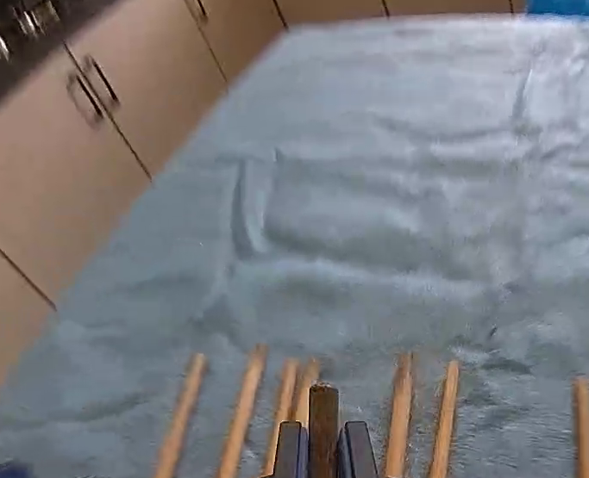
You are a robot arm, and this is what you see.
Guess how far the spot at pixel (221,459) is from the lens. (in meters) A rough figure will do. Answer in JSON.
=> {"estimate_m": 0.24}
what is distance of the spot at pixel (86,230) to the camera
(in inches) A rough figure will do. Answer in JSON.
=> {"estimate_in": 43}
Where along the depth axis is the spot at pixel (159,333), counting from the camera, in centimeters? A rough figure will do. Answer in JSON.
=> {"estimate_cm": 32}
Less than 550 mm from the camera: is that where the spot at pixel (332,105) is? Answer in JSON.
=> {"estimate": true}
